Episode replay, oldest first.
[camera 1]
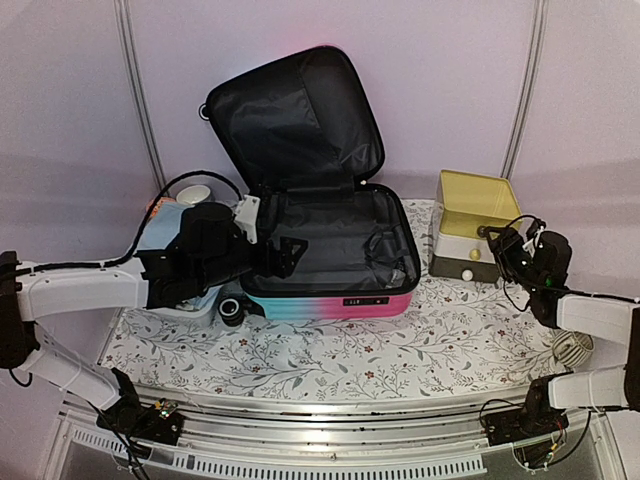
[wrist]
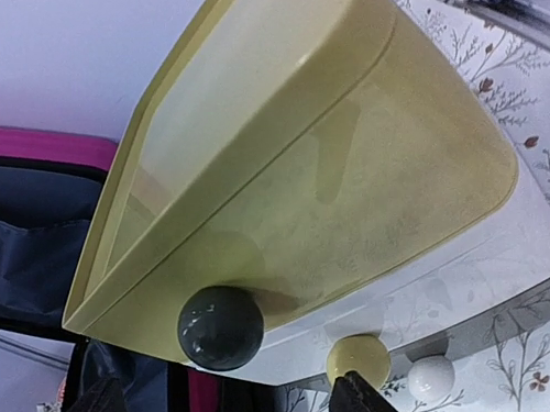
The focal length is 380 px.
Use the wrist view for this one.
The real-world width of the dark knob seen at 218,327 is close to 2.7 cm.
